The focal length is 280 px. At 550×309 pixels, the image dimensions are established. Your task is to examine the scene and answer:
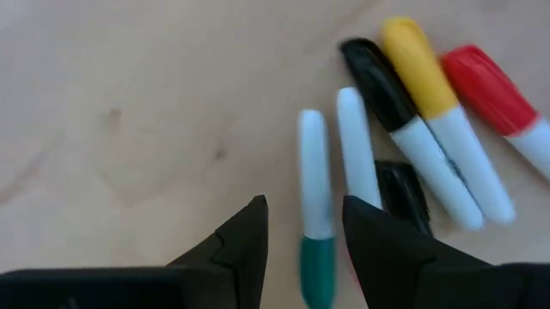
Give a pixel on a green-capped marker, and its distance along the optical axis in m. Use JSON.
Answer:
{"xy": [315, 218], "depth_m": 0.111}

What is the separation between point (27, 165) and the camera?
0.129m

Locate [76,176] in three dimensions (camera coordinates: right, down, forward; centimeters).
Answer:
(-9.3, 0.9, 12.8)

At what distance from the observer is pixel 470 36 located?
0.100 metres

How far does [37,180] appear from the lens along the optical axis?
0.130 meters

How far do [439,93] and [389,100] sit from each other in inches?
0.65

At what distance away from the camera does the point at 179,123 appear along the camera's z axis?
0.118 metres

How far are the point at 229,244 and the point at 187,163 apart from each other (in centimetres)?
6.2

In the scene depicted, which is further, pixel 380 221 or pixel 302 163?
pixel 302 163

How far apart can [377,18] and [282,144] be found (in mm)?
59

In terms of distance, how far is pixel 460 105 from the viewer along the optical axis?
98 millimetres

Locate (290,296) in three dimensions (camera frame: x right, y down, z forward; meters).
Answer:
(0.006, 0.063, 0.126)

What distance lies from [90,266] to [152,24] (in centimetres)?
12.0

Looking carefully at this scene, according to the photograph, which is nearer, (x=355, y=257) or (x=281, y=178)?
(x=355, y=257)

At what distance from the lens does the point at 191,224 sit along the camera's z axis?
12.5 centimetres

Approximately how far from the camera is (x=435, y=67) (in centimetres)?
9.5

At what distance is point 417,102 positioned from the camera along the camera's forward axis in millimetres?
99
